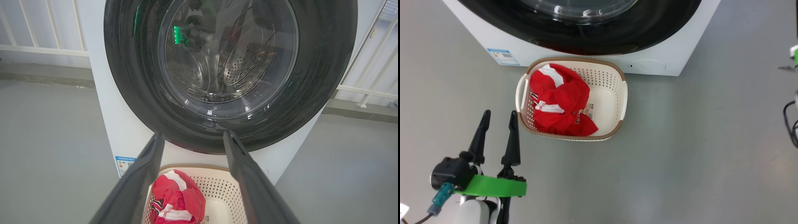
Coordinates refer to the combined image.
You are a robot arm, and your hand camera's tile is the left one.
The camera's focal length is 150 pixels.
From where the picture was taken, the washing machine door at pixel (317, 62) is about 28.5 cm away.
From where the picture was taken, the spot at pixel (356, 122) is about 109.1 cm away.
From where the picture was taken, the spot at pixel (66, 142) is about 64.4 cm away.
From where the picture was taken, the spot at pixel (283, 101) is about 34.3 cm away.
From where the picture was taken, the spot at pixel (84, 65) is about 110.9 cm away.
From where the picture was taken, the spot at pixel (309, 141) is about 83.7 cm away.
